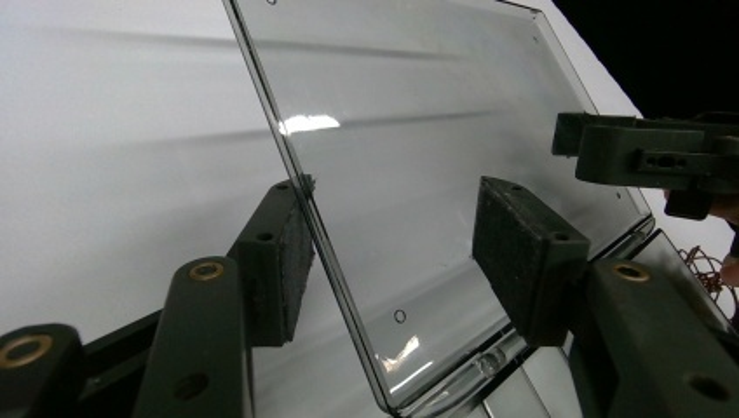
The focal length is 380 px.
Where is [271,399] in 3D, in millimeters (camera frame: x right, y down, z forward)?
(-28, 54, 107)

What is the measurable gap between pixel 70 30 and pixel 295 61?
0.259 ft

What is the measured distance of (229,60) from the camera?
158mm

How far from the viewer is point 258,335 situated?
0.078 meters

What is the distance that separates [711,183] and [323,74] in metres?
0.162

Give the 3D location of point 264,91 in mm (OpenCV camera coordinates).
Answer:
(-42, -47, 152)

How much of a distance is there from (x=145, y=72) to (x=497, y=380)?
0.493 ft

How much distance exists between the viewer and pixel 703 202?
0.171 metres

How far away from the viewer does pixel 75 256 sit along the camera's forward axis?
0.099 m

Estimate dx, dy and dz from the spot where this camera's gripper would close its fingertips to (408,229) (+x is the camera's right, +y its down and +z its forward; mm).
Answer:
(6, 6, 45)

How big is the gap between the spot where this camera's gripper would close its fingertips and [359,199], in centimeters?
4.0

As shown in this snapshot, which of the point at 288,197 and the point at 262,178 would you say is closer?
the point at 288,197

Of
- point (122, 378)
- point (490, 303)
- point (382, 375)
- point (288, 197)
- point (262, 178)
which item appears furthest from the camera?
point (490, 303)

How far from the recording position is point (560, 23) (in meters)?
0.452

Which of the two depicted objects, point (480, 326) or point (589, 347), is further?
point (480, 326)

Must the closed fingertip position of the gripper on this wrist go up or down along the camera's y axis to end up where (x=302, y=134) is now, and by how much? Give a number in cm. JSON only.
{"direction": "up", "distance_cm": 3.1}

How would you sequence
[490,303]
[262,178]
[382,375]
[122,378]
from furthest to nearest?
1. [490,303]
2. [262,178]
3. [382,375]
4. [122,378]

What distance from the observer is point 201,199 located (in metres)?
0.123

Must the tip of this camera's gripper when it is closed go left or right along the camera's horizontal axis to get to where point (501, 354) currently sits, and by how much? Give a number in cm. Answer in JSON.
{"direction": "right", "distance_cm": 2.1}

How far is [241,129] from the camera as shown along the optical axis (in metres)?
0.145

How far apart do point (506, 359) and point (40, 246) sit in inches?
4.75

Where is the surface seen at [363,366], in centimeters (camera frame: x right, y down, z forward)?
(-0.2, 5.0, 12.1)

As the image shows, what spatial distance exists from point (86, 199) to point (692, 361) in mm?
138

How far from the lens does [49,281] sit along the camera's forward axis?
0.308 ft

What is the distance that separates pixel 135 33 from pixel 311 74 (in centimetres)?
6.8

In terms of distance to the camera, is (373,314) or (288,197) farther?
(373,314)

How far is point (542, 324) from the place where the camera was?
0.253ft
